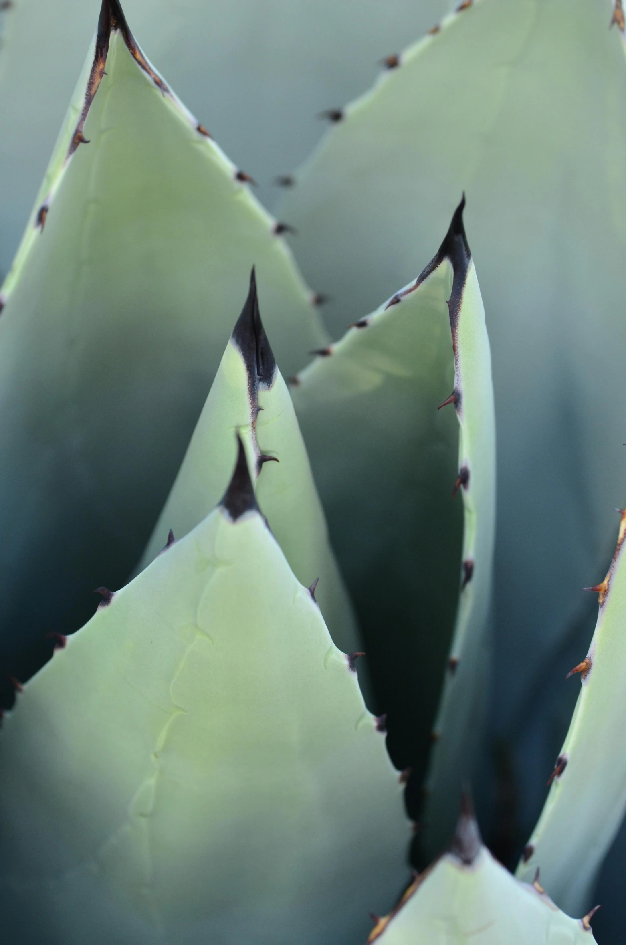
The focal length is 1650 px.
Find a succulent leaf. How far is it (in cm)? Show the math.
Location: (475, 542)
Edge pixels: (432, 854), (461, 207)
Size in pixels = √((461 − 432)² + (854 − 207)²) = 648 px
Physical size ≈ 15.3 cm
Depth = focal length × physical size ÷ size in pixels = 1650 × 15.3 ÷ 648 = 39.0 cm
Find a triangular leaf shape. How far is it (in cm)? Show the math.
Location: (416, 507)
Edge pixels: (430, 848), (463, 200)
Size in pixels = √((463 − 430)² + (848 − 200)²) = 649 px
Physical size ≈ 16.6 cm
Depth = focal length × physical size ÷ size in pixels = 1650 × 16.6 ÷ 649 = 42.2 cm
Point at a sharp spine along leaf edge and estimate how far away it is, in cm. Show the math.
Location: (254, 342)
Edge pixels: (253, 267), (261, 388)
Size in pixels = √((261 − 253)² + (388 − 267)²) = 121 px
Physical size ≈ 2.6 cm
Depth = focal length × physical size ÷ size in pixels = 1650 × 2.6 ÷ 121 = 35.5 cm
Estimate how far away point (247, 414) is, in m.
0.360
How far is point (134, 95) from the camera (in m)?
0.386
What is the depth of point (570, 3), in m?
0.419
